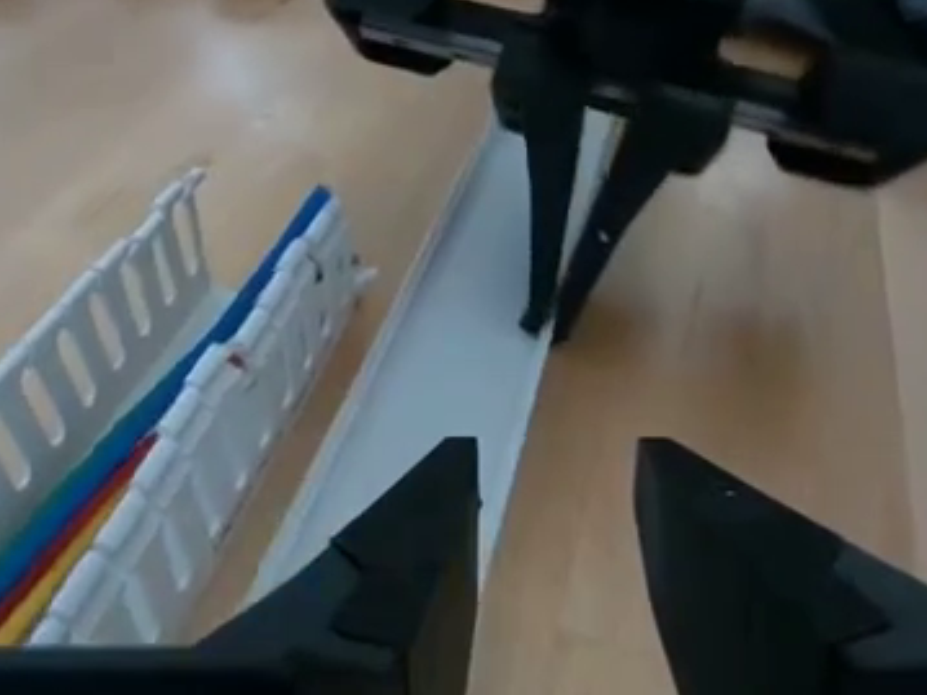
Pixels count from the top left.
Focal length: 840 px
**the white strip seen at column 448, row 378 less than 10 centimetres from the end effector fingertips
1) No
2) Yes**
1) No

